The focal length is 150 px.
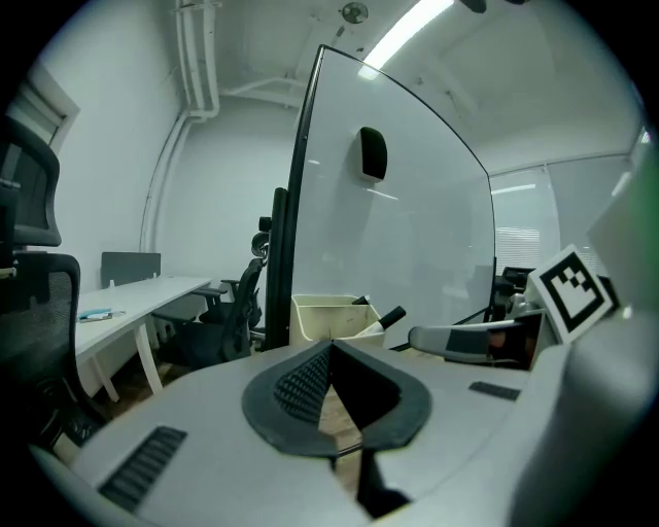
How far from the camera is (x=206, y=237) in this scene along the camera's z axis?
4.999 feet

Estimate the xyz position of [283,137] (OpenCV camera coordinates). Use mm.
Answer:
(-643, -1781, 1779)

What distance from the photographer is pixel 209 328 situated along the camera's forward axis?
96.5 centimetres

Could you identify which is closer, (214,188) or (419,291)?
(419,291)

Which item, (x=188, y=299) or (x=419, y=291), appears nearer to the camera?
(x=419, y=291)

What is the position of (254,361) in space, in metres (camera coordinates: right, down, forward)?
(-0.041, 0.053, 0.072)

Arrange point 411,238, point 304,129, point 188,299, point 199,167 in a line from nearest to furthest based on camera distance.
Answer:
1. point 304,129
2. point 411,238
3. point 188,299
4. point 199,167

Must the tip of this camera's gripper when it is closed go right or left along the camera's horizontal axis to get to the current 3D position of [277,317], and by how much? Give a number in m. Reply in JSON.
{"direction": "left", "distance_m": 0.089}

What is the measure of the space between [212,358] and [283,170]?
2118mm

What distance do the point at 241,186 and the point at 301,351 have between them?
2.13 meters

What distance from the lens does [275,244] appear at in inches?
8.72

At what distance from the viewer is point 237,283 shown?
1726 mm

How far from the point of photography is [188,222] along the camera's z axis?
141.3 centimetres

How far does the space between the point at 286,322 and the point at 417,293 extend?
318 millimetres

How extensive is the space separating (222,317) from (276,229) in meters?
1.44

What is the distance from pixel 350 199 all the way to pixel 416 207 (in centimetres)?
19.2

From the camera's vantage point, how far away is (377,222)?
29.9 centimetres

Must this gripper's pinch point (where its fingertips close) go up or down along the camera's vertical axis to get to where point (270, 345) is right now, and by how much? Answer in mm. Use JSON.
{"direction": "down", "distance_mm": 79}

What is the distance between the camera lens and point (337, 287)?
273 mm

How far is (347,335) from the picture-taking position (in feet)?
0.73

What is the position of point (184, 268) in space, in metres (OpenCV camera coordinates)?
(-1.690, 0.049, 1.428)

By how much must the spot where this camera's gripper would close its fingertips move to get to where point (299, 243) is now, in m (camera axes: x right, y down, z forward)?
(-0.057, -0.086, 0.134)

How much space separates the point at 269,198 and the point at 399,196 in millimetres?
1855

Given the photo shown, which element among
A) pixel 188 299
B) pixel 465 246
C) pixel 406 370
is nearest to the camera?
pixel 406 370

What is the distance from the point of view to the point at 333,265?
0.881ft

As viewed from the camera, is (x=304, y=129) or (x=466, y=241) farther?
(x=466, y=241)

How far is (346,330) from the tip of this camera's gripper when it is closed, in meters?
0.12
